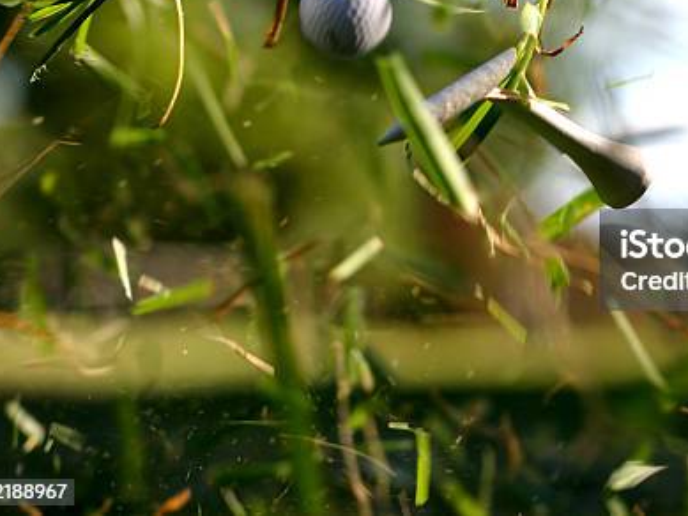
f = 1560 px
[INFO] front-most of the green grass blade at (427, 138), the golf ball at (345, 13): the green grass blade
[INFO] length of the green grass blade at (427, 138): 2.2 inches
